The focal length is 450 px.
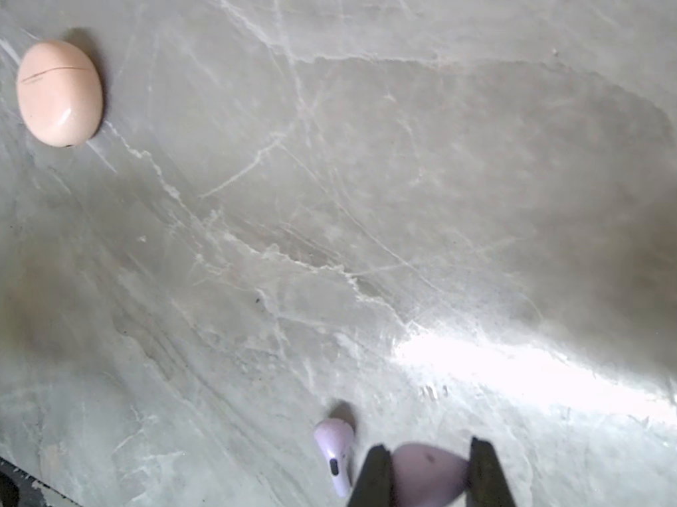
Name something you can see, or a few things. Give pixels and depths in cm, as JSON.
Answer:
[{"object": "lavender earbud", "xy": [425, 484], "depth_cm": 8.6}]

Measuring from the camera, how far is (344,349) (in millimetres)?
190

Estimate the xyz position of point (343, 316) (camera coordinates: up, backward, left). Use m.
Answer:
(-0.023, -0.188, -0.004)

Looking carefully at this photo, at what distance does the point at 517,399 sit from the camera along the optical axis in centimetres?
15.1

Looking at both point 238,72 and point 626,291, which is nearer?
point 626,291

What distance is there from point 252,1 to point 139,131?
0.090m

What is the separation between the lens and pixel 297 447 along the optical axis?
0.702ft

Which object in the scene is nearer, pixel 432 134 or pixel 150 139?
pixel 432 134

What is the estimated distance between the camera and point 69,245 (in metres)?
0.291

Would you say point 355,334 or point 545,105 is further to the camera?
point 355,334

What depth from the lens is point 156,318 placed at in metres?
0.257

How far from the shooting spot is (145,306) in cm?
26.1

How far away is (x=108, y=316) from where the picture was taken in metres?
0.280

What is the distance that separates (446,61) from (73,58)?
192 millimetres

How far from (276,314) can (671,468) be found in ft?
0.511

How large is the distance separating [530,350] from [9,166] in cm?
32.6

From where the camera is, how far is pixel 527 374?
14.7cm

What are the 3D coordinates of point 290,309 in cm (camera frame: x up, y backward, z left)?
(-2.2, -20.3, 1.9)
